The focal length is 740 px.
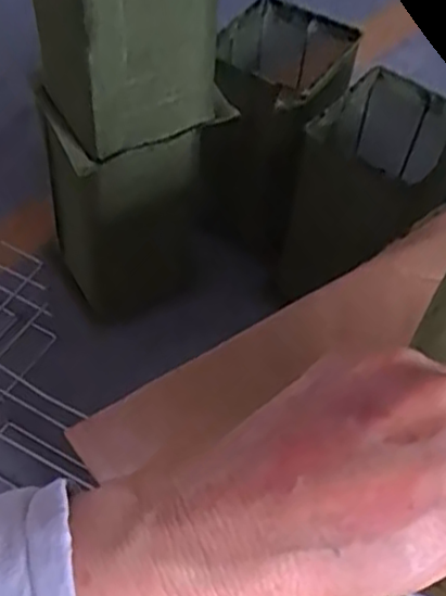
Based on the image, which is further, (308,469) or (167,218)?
(167,218)

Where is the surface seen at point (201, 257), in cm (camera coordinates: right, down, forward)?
(-3.0, -4.7, 100.3)

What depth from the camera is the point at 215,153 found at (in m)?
0.92

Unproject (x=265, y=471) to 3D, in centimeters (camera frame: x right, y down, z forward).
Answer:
(1.1, 4.6, 19.3)

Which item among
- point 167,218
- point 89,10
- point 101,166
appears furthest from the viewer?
point 167,218

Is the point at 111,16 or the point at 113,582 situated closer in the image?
the point at 113,582

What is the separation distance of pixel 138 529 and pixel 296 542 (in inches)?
1.70

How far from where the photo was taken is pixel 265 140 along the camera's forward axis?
927mm

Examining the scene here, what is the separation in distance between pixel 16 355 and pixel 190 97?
362mm

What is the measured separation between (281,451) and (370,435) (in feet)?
0.08

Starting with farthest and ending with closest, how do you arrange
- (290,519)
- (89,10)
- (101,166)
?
(101,166), (89,10), (290,519)

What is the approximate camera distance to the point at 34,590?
18.4 cm

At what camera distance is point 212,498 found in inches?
7.59

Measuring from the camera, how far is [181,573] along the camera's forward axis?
18.5 cm

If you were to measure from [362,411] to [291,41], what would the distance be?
892mm

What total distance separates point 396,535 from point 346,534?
12mm

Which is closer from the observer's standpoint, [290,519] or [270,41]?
[290,519]

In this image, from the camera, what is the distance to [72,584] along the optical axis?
0.601ft

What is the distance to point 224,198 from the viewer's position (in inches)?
37.99

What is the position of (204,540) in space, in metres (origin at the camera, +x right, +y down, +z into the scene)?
(-0.005, 0.064, 0.188)

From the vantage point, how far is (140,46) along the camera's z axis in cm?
73.9

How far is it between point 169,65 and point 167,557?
657mm

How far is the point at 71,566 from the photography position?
0.607ft
